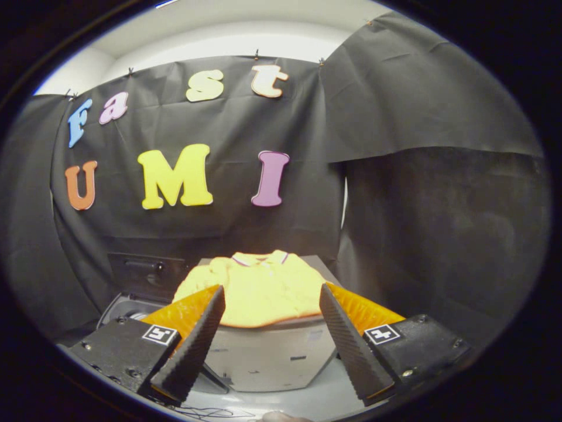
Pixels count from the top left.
Out of the yellow shirt at 258,290 and the washing machine at 138,293, the one further from the camera is the washing machine.
Seen from the camera, pixel 247,108 lies at a depth of 29 inches.
The range from the camera to pixel 257,84 is 28 inches.
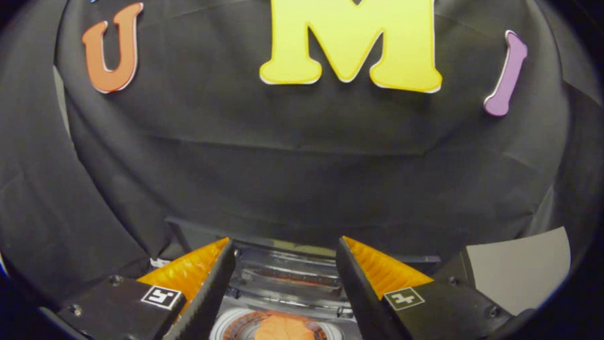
Out of pixel 207,220 and pixel 257,139, the one further from the camera is pixel 207,220.
Seen from the camera, pixel 344,67 lies at a depth of 14 inches.
The range from the camera to pixel 431,81 is 14 inches.
